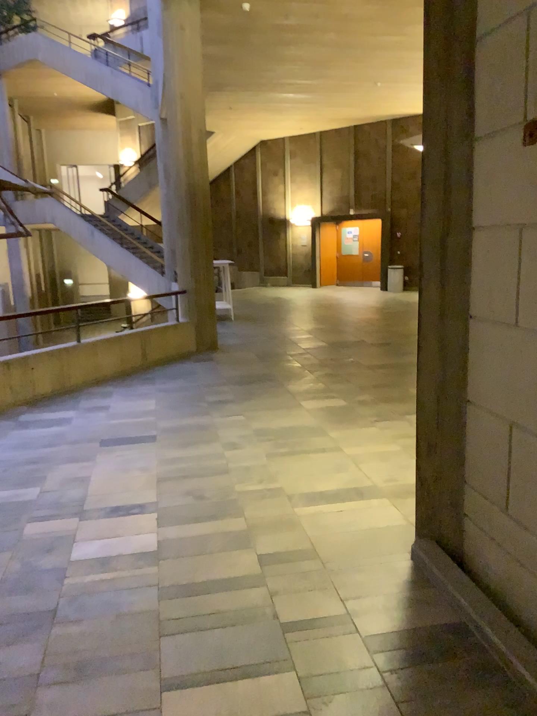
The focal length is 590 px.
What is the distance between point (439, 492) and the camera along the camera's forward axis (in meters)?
3.00

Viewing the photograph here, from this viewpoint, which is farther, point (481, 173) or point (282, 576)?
point (282, 576)

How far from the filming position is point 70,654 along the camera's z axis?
2.35m

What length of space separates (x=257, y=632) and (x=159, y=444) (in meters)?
2.45

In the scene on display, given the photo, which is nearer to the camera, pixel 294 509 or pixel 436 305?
pixel 436 305

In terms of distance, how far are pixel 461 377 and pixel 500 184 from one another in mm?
908

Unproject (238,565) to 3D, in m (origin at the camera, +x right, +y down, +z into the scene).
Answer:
(-0.15, 1.07, 2.96)

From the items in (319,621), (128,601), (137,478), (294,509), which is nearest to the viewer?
(319,621)

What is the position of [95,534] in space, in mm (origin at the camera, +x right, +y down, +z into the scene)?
(-960, 1026, 3316)

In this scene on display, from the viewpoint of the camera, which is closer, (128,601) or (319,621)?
(319,621)

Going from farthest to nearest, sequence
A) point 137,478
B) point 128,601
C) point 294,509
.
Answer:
point 137,478 > point 294,509 > point 128,601

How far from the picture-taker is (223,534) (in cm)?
328

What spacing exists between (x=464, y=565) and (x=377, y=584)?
1.53 feet

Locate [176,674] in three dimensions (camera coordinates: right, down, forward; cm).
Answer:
(-34, 122, 224)

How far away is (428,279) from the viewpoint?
286 centimetres

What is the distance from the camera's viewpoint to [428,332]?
292cm

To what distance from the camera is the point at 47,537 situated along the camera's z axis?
3.30m

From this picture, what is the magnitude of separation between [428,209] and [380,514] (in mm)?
1742

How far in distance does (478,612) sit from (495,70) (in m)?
2.20

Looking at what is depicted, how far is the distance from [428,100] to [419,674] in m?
2.39

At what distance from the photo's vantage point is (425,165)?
8.91 feet

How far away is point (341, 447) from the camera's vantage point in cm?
453

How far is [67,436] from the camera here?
4.99 meters
